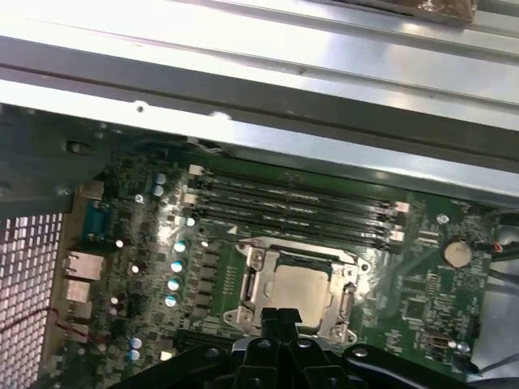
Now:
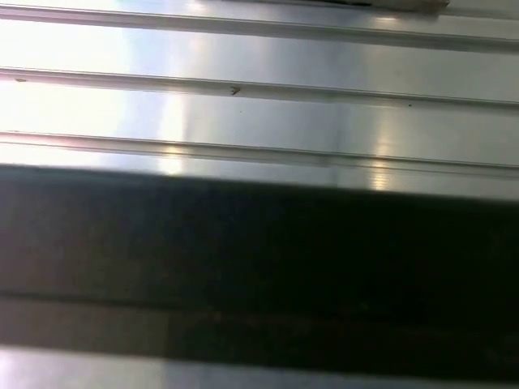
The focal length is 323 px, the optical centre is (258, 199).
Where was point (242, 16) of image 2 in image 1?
[313, 13]
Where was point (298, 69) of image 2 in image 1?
[351, 60]
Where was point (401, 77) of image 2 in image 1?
[428, 74]
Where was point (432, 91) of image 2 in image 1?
[449, 88]
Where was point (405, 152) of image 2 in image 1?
hidden
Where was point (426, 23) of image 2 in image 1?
[452, 34]
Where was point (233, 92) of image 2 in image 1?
[299, 72]
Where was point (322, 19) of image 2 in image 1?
[374, 22]
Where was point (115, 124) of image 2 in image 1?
hidden
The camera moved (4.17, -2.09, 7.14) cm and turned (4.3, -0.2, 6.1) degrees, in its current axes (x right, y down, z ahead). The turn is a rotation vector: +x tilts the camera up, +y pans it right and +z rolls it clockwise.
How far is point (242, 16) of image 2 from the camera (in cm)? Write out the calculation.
Match in image 1: (313, 13)
Lens distortion: small
Corrected for the turn = (313, 13) rotated by (-4.3, 0.2, -6.1) degrees = (294, 39)
Disparity in x = 294 - 242 = 52 px
Pixels from centre = 294 - 258 = 36 px
Depth = (focal length · move right - pixels from centre · move ahead) / disparity = (323 · 4.17 - 36 · 7.14) / 52 = (1346.91 - 257.04) / 52 = 1089.87 / 52 = 21.0 cm
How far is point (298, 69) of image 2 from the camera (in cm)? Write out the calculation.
Match in image 1: (351, 60)
Lens distortion: small
Corrected for the turn = (351, 60) rotated by (-4.3, 0.2, -6.1) degrees = (336, 79)
Disparity in x = 336 - 298 = 38 px
Pixels from centre = 336 - 258 = 78 px
Depth = (focal length · move right - pixels from centre · move ahead) / disparity = (323 · 4.17 - 78 · 7.14) / 38 = (1346.91 - 556.92) / 38 = 789.99 / 38 = 20.8 cm
